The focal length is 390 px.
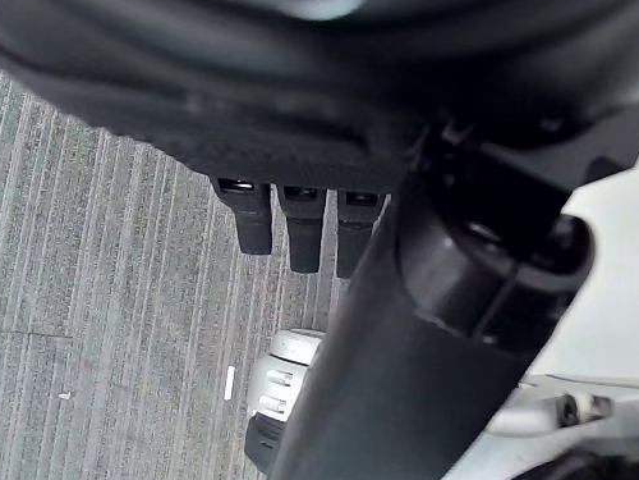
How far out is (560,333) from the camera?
17.05 inches

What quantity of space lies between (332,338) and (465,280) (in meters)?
0.025

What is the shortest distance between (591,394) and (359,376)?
70mm

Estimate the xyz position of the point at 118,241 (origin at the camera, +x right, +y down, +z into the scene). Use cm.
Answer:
(-29.1, 0.5, 61.4)

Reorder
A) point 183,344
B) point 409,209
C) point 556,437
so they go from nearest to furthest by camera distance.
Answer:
point 409,209 < point 556,437 < point 183,344

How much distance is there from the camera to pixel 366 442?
2.45 inches

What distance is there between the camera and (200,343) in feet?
1.887

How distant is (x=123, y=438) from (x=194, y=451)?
0.316 feet

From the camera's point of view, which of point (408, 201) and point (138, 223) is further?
point (138, 223)

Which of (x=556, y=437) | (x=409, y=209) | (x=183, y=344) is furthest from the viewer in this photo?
(x=183, y=344)

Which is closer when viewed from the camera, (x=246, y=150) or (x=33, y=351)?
(x=246, y=150)

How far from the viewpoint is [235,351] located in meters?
0.572

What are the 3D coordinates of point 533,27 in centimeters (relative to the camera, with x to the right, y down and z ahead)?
(2.4, -2.3, 4.3)

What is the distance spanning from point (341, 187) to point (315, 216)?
5.1cm

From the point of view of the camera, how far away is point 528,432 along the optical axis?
0.262 feet

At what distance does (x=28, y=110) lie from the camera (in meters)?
0.650

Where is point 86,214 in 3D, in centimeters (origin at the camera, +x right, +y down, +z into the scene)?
(-33.7, -3.4, 62.4)

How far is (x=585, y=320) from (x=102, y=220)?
0.660 m

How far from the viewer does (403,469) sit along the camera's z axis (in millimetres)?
63

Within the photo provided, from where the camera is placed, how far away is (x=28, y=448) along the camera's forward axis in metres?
0.538

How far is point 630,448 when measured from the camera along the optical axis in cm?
6.9

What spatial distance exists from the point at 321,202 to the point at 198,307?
508mm

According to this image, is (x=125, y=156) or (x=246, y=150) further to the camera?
(x=125, y=156)
